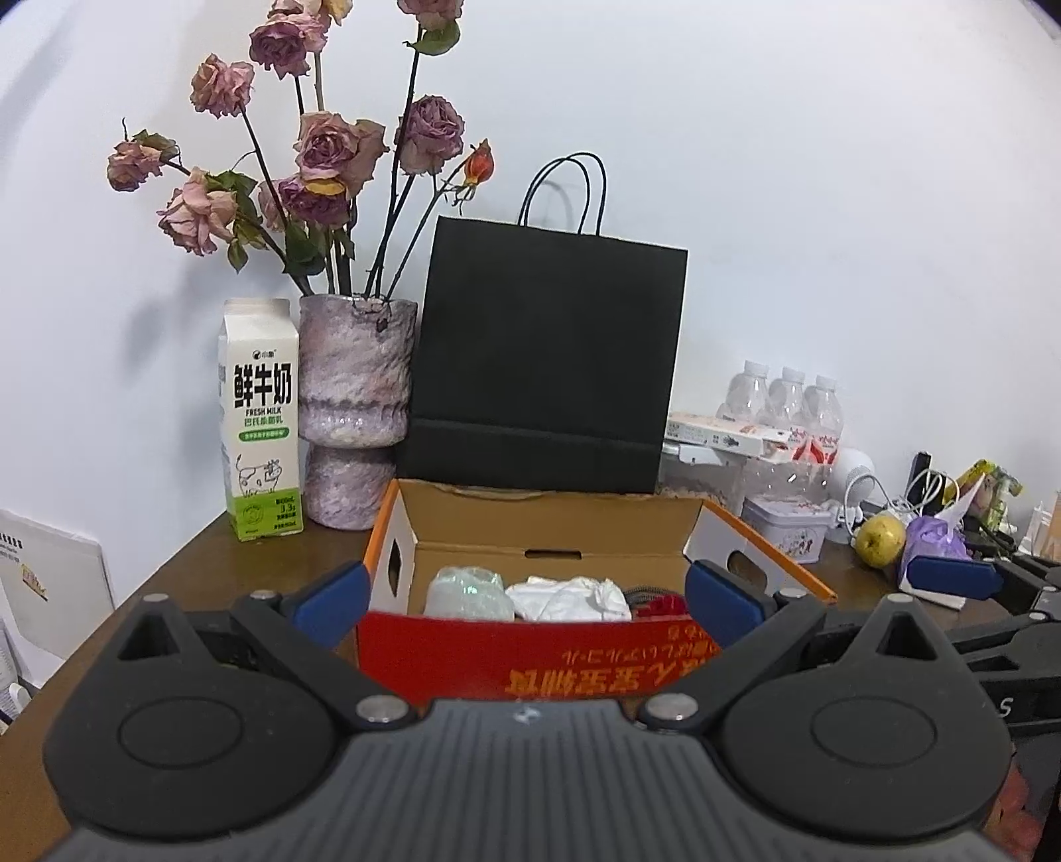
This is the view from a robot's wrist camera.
* **the milk carton at pixel (259, 336) depth estimate:** 40 cm.
* **the rose at pixel (197, 213) camera range:** 30 cm.
* **depth reading for the black paper bag at pixel (543, 360):** 46 cm.
* **the black paper bag at pixel (543, 360) - width:** 25 cm.
* **the cardboard box at pixel (517, 534) distance from lens:** 48 cm.
